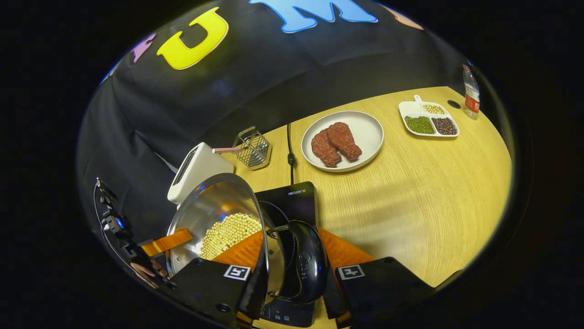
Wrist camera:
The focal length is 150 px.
farther from camera (the point at (298, 260) vs the wooden table at (411, 191)):
the wooden table at (411, 191)
farther one between the point at (365, 122) and the point at (259, 240):
the point at (365, 122)
distance from camera to the point at (311, 213):
222 mm
the point at (277, 175) depth:
390 mm
